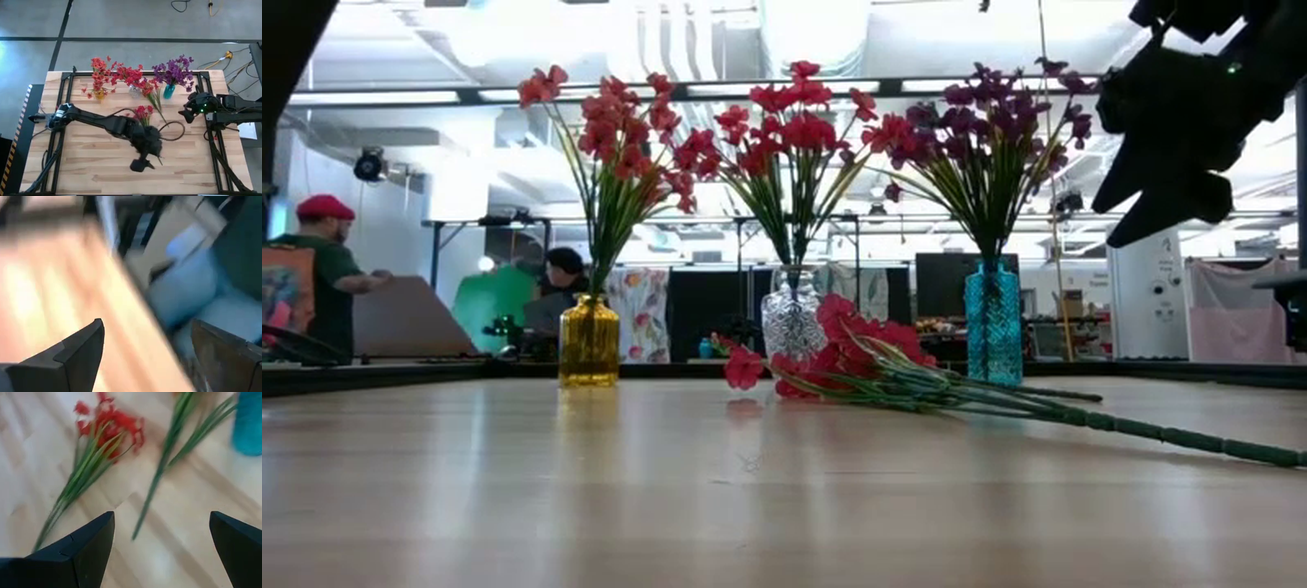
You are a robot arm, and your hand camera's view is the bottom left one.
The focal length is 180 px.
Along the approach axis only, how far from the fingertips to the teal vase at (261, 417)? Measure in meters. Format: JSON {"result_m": 0.095}
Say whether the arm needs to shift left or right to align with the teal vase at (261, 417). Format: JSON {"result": "right"}
